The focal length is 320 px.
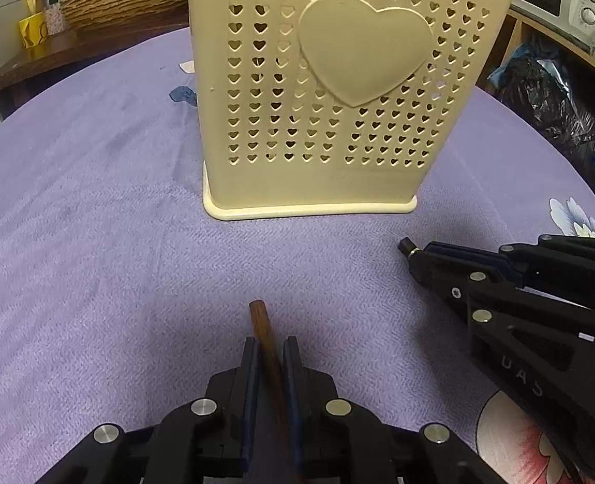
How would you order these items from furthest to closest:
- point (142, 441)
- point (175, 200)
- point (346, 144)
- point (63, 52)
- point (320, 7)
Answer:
point (63, 52) → point (175, 200) → point (346, 144) → point (320, 7) → point (142, 441)

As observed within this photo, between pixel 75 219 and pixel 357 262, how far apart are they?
163 millimetres

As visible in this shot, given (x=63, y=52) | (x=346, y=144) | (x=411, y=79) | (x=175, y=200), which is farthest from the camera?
(x=63, y=52)

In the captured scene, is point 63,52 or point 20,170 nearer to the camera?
point 20,170

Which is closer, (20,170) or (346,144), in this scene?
(346,144)

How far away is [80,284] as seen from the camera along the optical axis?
0.130m

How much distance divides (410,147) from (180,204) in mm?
130

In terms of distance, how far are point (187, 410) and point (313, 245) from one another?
0.110 metres

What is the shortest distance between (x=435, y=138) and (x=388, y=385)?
12.5 centimetres

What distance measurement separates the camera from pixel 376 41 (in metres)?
0.105

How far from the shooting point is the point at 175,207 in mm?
170

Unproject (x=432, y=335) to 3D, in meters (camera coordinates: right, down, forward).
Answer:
(0.068, 0.044, 0.142)

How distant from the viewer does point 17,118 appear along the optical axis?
0.760 feet

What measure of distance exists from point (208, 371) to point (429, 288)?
116 mm

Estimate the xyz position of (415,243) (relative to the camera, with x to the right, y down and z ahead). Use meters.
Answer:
(0.070, 0.000, 0.179)

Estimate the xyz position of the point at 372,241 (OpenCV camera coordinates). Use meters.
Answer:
(0.042, 0.000, 0.175)

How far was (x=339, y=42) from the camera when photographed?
0.104m

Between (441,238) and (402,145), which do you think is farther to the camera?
(441,238)

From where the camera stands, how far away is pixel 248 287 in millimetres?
145

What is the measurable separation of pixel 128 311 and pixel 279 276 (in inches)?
2.90

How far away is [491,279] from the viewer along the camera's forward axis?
0.382ft

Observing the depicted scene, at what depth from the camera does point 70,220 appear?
0.502 ft

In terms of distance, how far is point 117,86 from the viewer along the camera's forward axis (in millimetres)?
271
